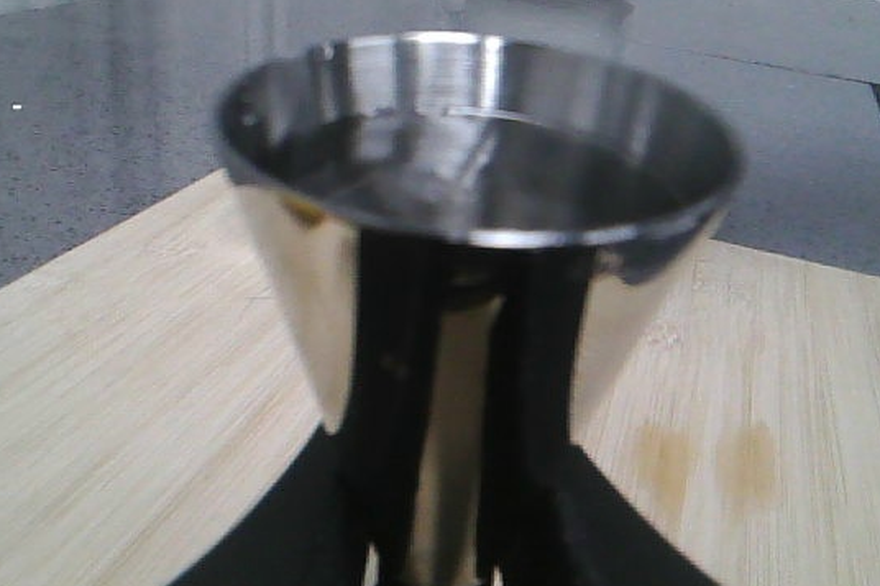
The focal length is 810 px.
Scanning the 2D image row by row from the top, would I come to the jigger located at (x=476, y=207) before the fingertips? yes
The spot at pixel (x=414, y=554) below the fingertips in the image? yes
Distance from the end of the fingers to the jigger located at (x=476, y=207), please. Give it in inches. 1.5
